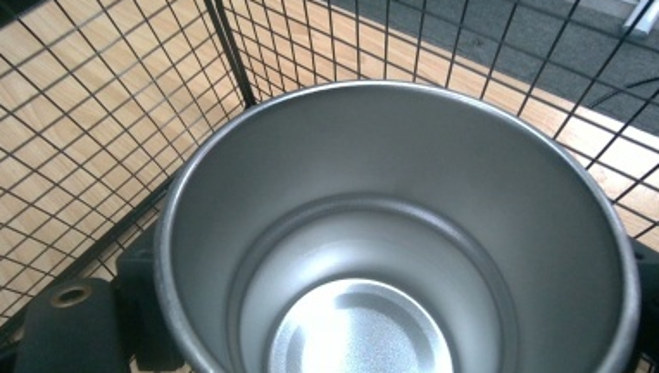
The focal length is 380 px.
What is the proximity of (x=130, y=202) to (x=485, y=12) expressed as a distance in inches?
53.93

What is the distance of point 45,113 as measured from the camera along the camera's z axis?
0.904 feet

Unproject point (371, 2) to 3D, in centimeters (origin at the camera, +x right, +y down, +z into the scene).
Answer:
(13.6, -59.1, 119.6)

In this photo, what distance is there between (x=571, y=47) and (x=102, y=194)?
1397mm

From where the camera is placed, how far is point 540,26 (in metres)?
1.216

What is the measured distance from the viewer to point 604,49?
1.166 m

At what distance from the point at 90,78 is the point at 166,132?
0.102 m

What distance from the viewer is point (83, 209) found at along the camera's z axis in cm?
22.7

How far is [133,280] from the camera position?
0.065 metres

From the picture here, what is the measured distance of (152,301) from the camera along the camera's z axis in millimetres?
67

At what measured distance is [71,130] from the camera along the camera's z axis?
0.262m

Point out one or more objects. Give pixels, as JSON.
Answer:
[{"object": "basket mesh", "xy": [75, 107]}, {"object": "cup", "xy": [385, 237]}]

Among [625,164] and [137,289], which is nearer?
[137,289]

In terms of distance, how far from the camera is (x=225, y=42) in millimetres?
199

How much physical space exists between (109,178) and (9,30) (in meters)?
0.214

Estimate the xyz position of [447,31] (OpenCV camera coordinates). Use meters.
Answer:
(0.372, -0.486, 1.167)

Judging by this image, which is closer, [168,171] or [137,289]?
[137,289]

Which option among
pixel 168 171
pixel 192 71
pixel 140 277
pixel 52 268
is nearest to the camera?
pixel 140 277
